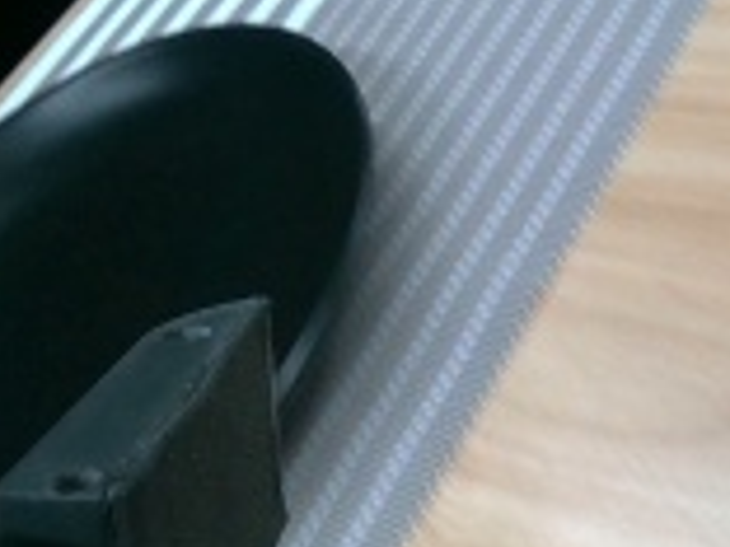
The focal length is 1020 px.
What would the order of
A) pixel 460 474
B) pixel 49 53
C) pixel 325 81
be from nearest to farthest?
pixel 460 474
pixel 325 81
pixel 49 53

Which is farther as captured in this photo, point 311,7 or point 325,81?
point 311,7

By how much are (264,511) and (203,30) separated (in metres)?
0.270

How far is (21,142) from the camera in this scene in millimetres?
372

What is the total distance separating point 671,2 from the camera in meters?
0.269

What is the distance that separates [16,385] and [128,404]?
25.3cm

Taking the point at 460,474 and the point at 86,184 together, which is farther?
the point at 86,184

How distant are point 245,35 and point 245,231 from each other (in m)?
0.066

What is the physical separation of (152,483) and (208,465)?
0.41 inches

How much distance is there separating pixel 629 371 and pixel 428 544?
0.183 feet

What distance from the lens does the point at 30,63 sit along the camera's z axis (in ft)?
1.554

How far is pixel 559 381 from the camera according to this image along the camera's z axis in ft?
0.712

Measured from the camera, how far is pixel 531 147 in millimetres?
265

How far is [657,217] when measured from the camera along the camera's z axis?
0.747 feet

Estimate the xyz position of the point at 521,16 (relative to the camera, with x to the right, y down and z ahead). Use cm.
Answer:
(4.7, -7.7, 30.1)

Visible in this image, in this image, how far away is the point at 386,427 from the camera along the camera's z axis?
0.237 meters

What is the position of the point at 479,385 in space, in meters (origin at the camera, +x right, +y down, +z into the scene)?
(0.026, 0.025, 0.228)

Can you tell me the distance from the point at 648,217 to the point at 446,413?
65mm

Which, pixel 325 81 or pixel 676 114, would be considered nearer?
pixel 676 114

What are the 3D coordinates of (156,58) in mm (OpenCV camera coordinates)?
(-67, -72, 356)

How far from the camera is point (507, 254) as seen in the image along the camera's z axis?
0.810 ft

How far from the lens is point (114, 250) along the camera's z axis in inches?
13.23

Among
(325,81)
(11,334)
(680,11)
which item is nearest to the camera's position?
(680,11)
